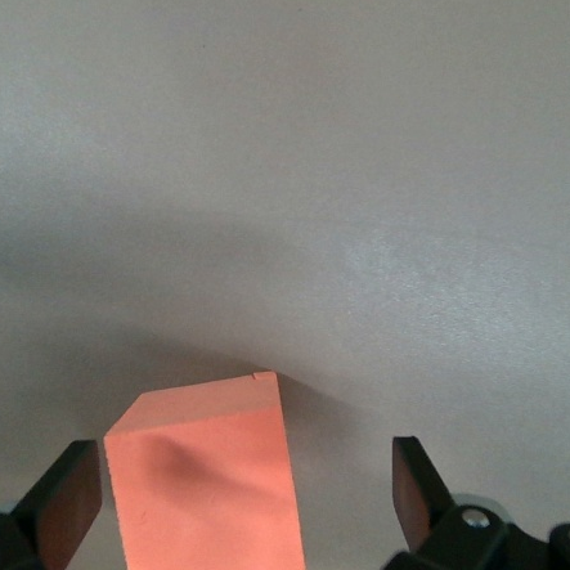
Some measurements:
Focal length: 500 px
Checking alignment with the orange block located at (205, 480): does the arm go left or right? Left, judging by the image.
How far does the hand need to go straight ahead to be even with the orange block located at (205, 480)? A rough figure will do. 0.01 meters forward.
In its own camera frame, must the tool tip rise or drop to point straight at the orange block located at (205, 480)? Down, as the camera sees it.
